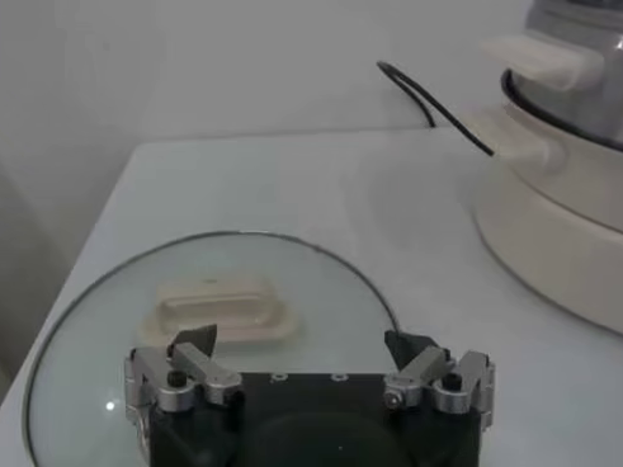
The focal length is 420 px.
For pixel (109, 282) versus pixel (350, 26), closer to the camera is pixel (109, 282).
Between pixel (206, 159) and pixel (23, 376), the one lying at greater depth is pixel (206, 159).
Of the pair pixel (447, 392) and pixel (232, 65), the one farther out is pixel (232, 65).
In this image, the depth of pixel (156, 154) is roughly 58.6 cm.
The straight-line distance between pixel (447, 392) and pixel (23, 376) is 30.3 cm.
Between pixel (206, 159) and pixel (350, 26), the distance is 26.3 cm.
